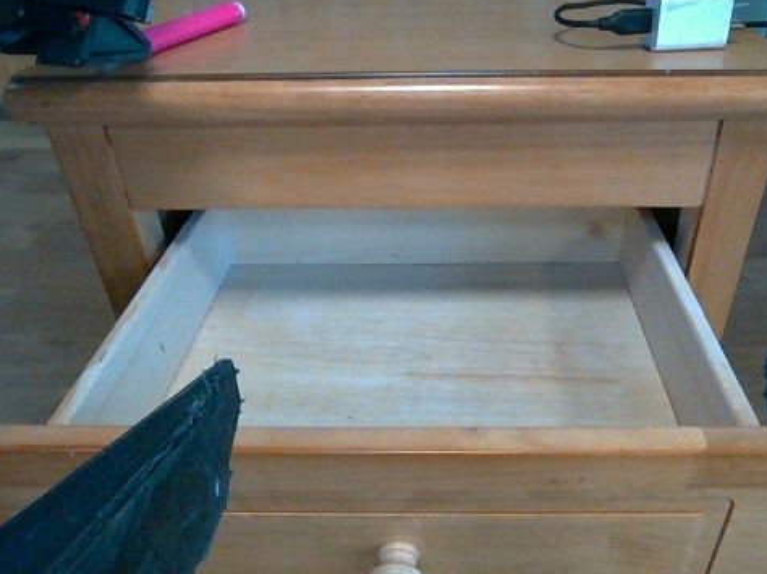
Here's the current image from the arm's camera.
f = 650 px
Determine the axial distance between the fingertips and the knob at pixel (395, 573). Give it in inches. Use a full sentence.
Along the gripper's pointing direction, the knob at pixel (395, 573) lies ahead of the fingertips by 3.6 in.
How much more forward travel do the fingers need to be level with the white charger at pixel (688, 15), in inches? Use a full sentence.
To be level with the white charger at pixel (688, 15), the gripper must still advance 12.9 in.
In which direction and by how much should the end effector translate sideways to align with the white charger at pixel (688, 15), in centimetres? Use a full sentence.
I need to move sideways to line up with the white charger at pixel (688, 15), and the move is 14.2 cm to the right.
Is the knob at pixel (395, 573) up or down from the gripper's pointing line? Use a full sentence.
In the tool frame, pointing straight at the knob at pixel (395, 573) requires the gripper to move down.
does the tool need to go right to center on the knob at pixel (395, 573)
no
